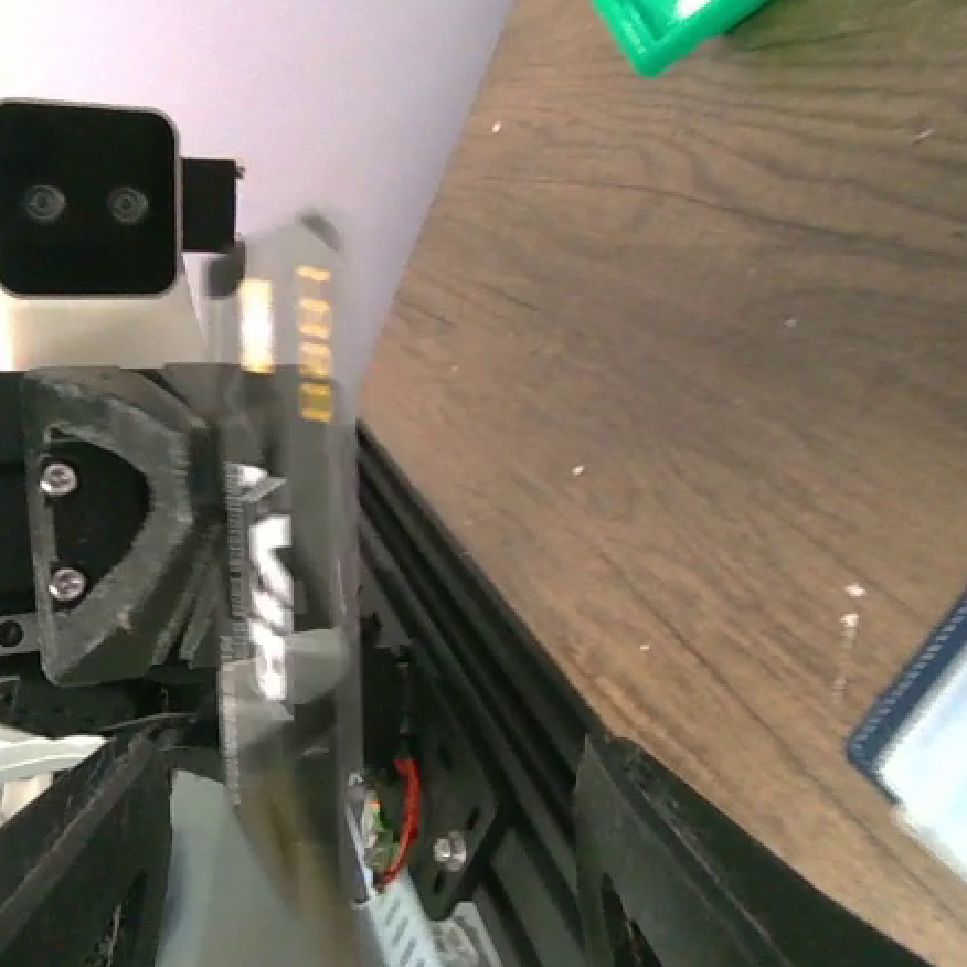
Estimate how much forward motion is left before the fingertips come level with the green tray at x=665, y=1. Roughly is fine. 30 cm
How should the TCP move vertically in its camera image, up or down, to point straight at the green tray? up
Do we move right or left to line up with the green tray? right
